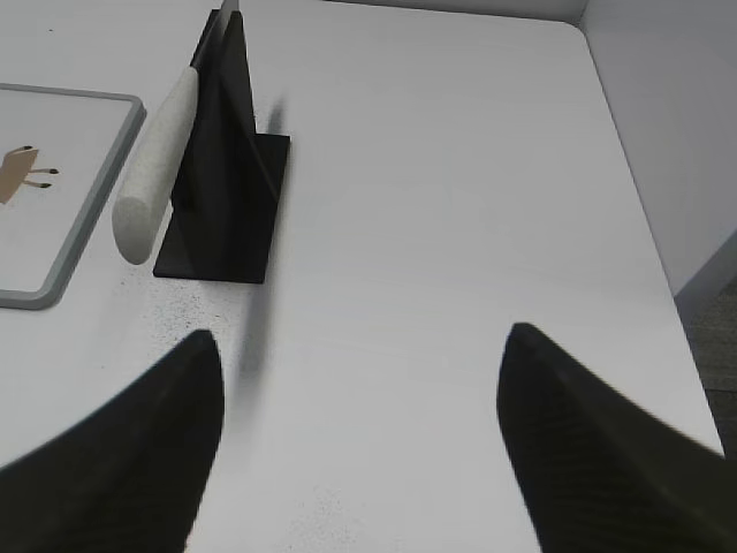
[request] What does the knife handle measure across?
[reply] Approximately 22 mm.
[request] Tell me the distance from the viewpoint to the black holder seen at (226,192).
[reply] Approximately 400 mm.
